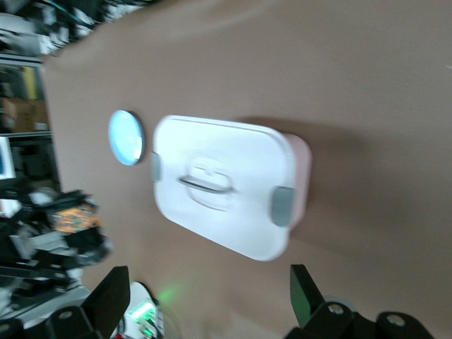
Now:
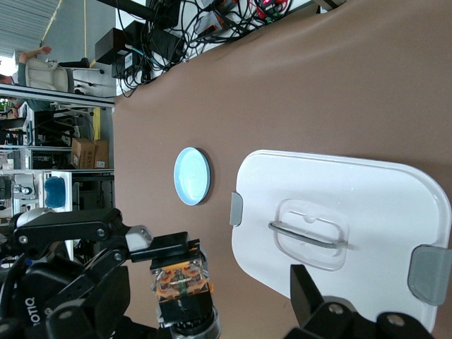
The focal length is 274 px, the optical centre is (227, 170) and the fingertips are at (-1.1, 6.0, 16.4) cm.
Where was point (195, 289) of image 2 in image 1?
[88, 225]
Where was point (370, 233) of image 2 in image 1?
[247, 180]
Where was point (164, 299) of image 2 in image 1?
[67, 233]
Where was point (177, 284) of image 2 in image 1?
[74, 223]
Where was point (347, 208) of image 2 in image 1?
[232, 162]
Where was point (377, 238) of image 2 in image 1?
[251, 184]
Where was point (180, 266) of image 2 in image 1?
[75, 212]
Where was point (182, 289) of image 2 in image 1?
[79, 226]
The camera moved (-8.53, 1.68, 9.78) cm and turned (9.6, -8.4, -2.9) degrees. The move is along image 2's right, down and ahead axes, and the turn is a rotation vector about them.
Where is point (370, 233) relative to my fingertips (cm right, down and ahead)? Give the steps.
Match in image 1: (247, 180)
Lens distortion: small
Corrected for the turn = (247, 180) rotated by (-9.6, 8.4, 2.9) degrees = (287, 230)
Shift in x = 287 − 370 = -83 px
Pixels from centre = 287 − 227 = 60 px
Depth = (focal length × move right − pixels from centre × move ahead) / shift = (274 × (-8.53) − 60 × 9.78) / (-83) = (-2337.22 − 586.8) / (-83) = -2924.02 / (-83) = 35.2 cm
Right of the camera ≈ 18.5 cm
Down from the camera ≈ 8.2 cm
Offset = (right, down, depth) − fingertips = (18.5, 8.2, 35.2) − (-1.1, 6.0, 16.4) = (19.6, 2.2, 18.8) cm
Is that point where the fingertips would close? no
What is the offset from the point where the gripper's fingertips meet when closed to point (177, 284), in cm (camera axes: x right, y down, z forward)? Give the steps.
Match in image 1: (74, 223)
Lens distortion: small
Corrected for the turn = (74, 223) rotated by (-9.6, 8.4, 2.9) degrees = (114, 260)
Shift in x = 114 − 177 = -63 px
Pixels from centre = 114 − 227 = -113 px
Depth = (focal length × move right − pixels from centre × move ahead) / shift = (274 × (-8.53) − (-113) × 9.78) / (-63) = (-2337.22 − (-1105.14)) / (-63) = -1232.08 / (-63) = 19.6 cm
Right of the camera = (x − centre x) × depth / focal length = (177 − 227) × 19.6 / 274 = -3.6 cm
Down from the camera = (y − centre y) × depth / focal length = (284 − 170) × 19.6 / 274 = 8.2 cm
Offset = (right, down, depth) − fingertips = (-3.6, 8.2, 19.6) − (-1.1, 6.0, 16.4) = (-2.5, 2.2, 3.2) cm
Is that point where the fingertips would close? no
